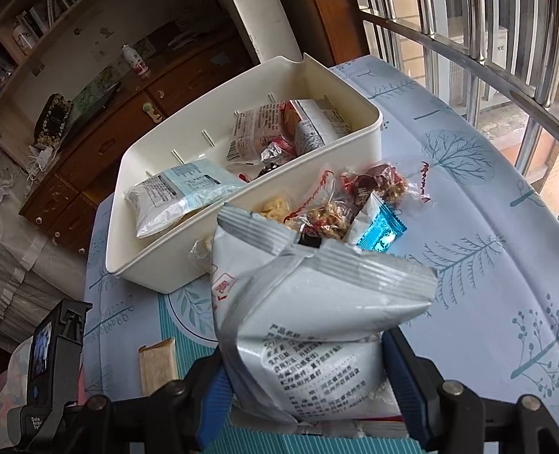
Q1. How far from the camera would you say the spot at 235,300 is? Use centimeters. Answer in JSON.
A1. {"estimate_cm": 9.6}

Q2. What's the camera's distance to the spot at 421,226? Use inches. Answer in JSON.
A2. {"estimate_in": 9.7}

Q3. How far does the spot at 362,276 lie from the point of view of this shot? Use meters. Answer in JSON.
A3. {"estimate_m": 0.091}

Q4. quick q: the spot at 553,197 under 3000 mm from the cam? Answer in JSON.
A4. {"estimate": true}

